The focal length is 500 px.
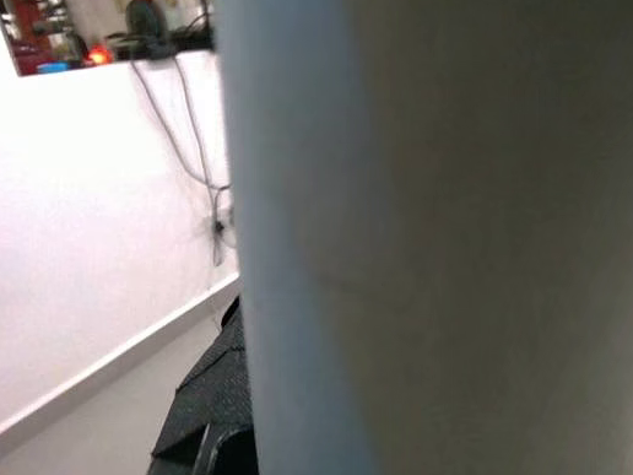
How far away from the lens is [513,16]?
3.7 cm

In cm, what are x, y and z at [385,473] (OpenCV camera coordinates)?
(0.8, 2.7, 5.7)

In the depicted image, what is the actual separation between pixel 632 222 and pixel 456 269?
1.6cm

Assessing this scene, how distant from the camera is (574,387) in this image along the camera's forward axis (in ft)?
0.161

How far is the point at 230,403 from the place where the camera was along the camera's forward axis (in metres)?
0.070

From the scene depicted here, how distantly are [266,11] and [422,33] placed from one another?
14 mm

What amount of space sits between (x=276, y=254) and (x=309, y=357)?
1.2cm

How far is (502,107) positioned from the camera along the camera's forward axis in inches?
1.52

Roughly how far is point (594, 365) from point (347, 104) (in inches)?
1.38

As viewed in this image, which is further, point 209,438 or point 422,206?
point 209,438

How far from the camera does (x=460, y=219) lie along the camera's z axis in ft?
0.141

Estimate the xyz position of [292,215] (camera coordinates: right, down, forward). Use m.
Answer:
(-0.002, -0.002, 0.049)

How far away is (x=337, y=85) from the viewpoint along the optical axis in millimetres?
42

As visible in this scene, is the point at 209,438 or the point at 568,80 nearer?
the point at 568,80

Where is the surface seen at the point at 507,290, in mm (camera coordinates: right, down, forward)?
(18, 5, 45)

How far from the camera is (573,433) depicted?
0.052 m

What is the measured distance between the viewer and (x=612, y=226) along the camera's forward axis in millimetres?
42

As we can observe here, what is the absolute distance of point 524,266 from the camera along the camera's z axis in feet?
0.143

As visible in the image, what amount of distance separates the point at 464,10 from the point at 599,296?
2.8 centimetres
